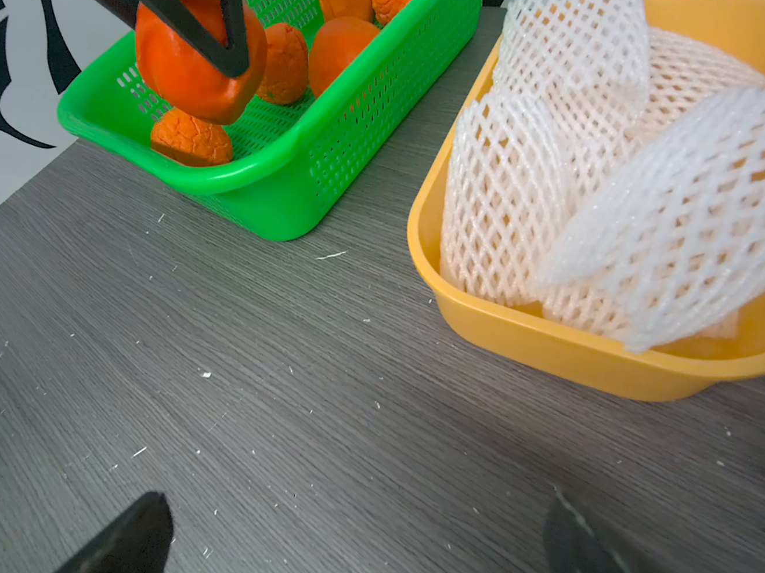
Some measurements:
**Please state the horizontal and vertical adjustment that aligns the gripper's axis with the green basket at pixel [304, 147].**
0.035 m to the left and 0.056 m up.

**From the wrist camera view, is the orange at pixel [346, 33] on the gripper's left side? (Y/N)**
Y.

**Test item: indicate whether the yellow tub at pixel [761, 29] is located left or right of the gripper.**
Right.

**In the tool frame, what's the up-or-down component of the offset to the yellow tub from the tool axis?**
0.112 m up.

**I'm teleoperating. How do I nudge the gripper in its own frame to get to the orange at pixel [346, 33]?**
0.016 m to the left, 0.118 m up and 0.301 m forward.

